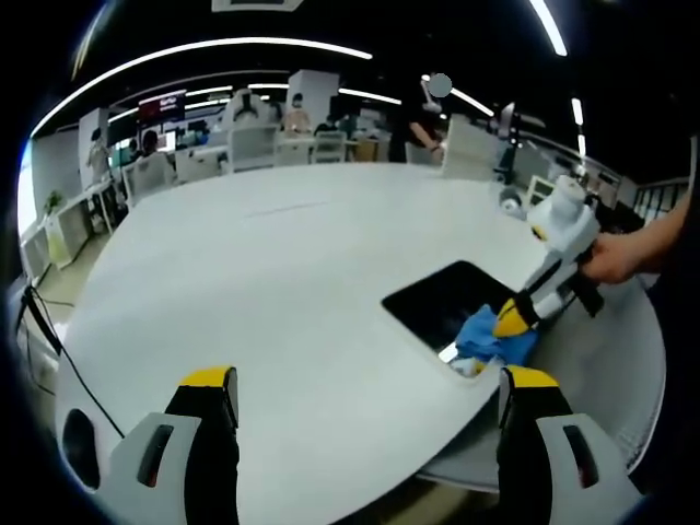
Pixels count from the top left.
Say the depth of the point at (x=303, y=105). Maybe 341.1cm.
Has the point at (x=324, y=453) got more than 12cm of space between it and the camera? Yes.
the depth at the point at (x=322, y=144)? Estimated at 310.7cm.
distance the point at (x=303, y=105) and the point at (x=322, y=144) They're about 126.4cm apart.
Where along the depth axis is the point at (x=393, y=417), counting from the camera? 18.3cm from the camera.
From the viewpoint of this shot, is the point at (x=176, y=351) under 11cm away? No.
